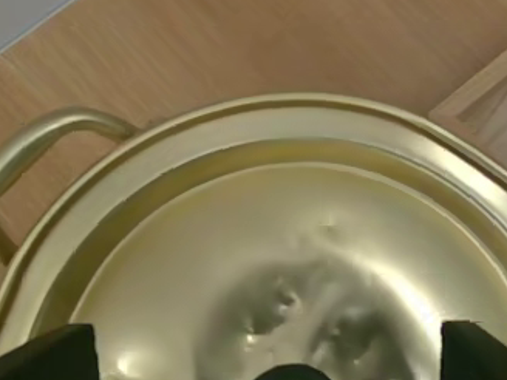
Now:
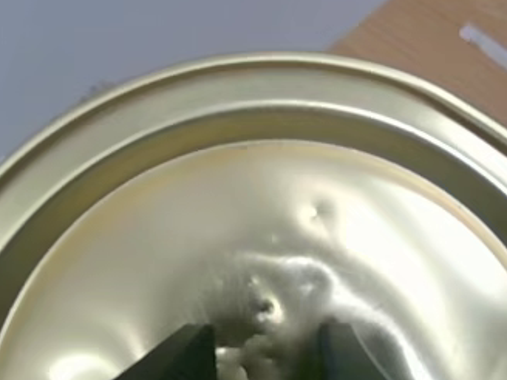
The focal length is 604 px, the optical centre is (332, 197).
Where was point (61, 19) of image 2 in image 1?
out of view
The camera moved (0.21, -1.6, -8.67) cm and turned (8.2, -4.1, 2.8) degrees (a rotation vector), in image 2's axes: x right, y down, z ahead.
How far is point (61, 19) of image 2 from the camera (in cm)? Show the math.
Match in image 1: out of view, so can't triangulate
Estimated depth ≈ 25.9 cm
